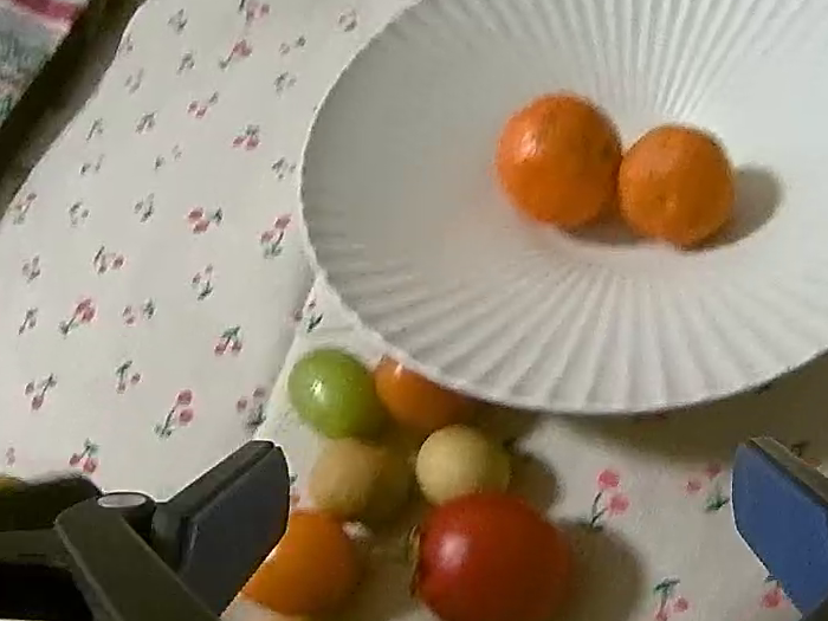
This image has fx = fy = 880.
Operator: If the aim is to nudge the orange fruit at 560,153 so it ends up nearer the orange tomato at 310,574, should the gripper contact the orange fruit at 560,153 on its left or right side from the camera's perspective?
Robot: right
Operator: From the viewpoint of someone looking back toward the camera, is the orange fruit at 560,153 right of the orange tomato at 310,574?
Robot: no
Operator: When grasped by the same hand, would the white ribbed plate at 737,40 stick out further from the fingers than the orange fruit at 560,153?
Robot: yes
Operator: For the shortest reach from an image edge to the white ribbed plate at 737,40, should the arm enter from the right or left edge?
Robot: right
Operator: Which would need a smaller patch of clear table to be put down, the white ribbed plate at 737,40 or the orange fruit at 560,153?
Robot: the orange fruit
